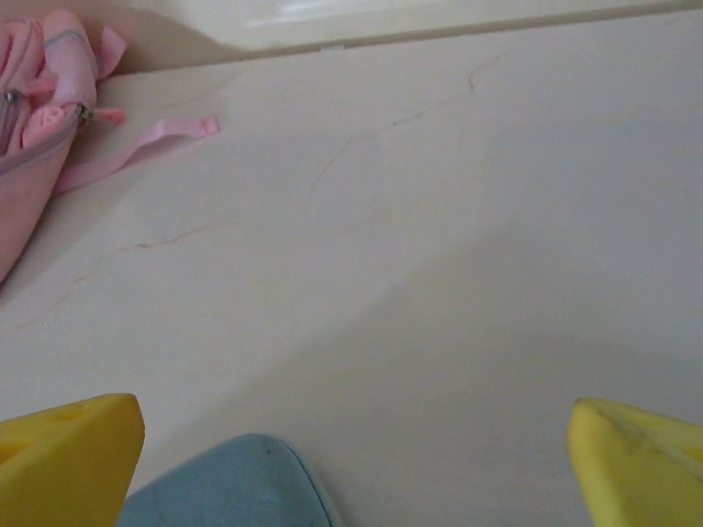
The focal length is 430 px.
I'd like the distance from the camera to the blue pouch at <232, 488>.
134 mm
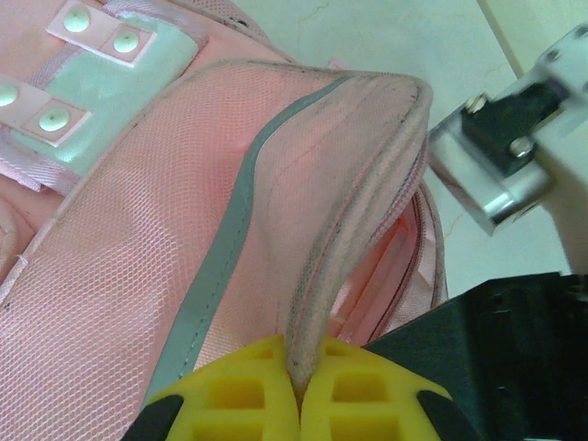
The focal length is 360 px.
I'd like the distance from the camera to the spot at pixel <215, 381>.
69 mm
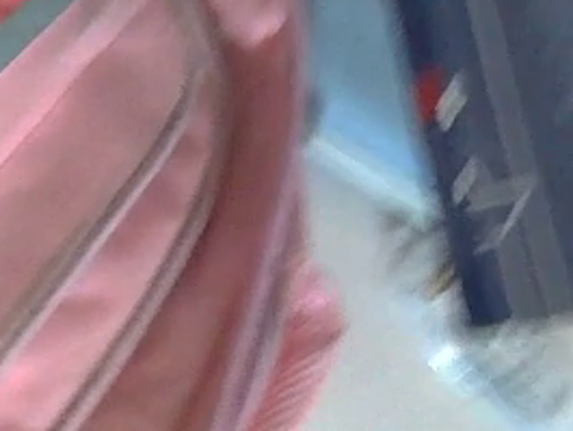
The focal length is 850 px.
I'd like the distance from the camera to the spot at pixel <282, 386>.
273 mm
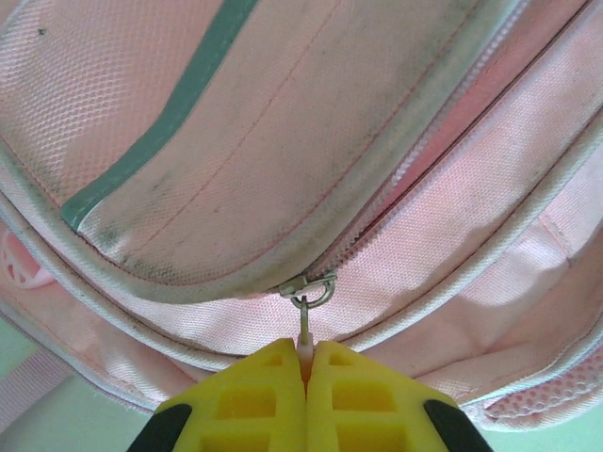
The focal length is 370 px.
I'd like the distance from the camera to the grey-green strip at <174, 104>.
108 mm
